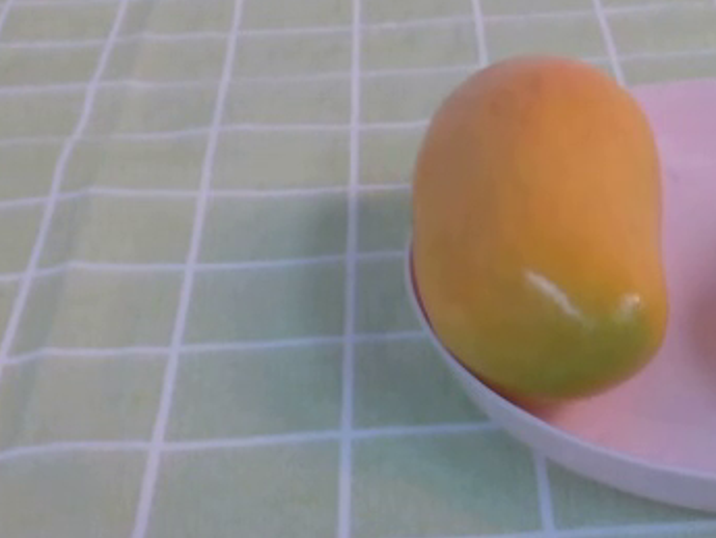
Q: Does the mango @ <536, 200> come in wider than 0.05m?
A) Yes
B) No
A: A)
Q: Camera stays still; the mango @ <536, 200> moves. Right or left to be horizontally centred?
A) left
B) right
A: A)
